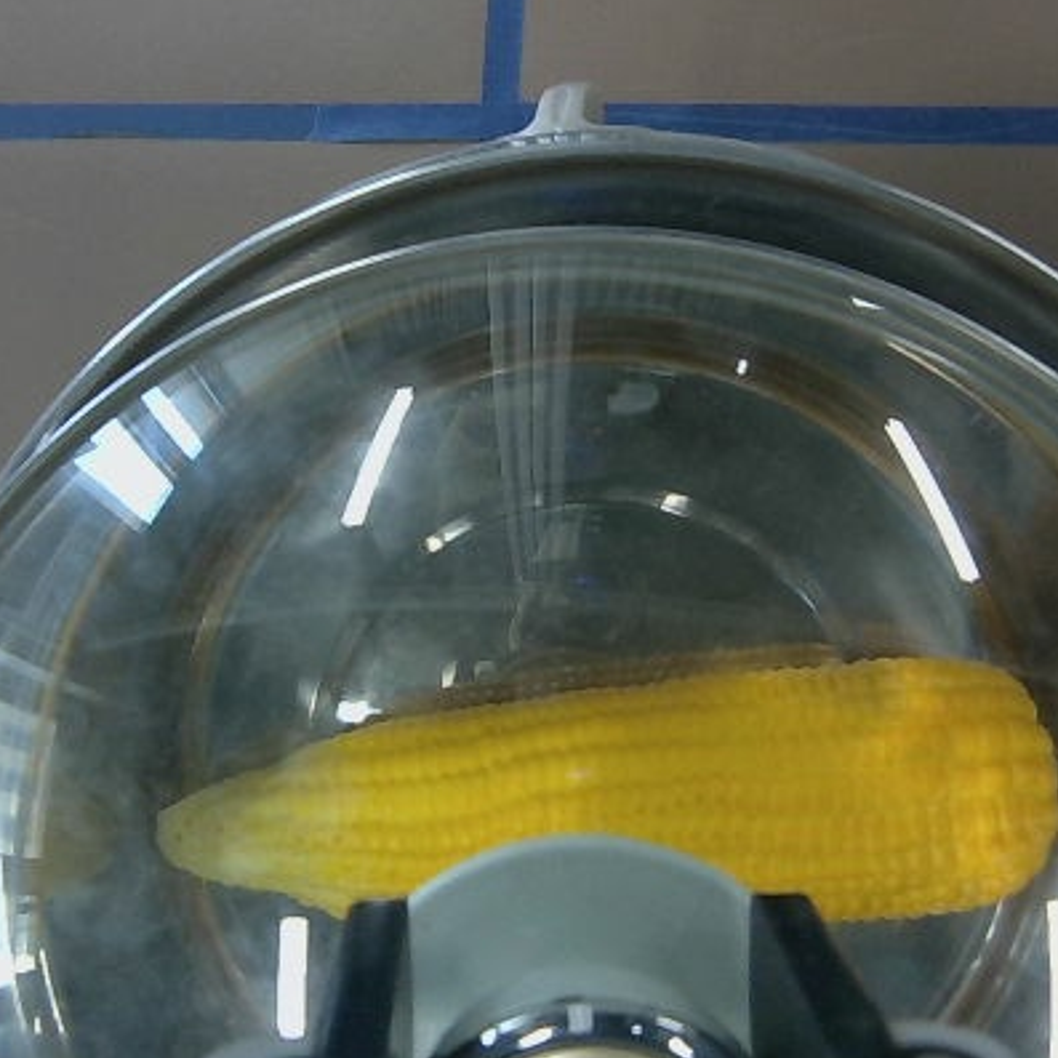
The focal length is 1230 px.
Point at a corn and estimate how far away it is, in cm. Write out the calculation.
Pixel: (880, 790)
Opposite edges: (201, 788), (1056, 788)
Apparent span = 1056 - 201 = 855 px
True span: about 17.2 cm
Depth = focal length * true span / apparent span = 1230 * 17.2 / 855 = 24.7 cm
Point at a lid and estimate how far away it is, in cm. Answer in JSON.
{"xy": [475, 470], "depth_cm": 26.7}
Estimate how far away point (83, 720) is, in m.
0.241
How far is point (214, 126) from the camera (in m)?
0.332
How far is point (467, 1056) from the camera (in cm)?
12.8
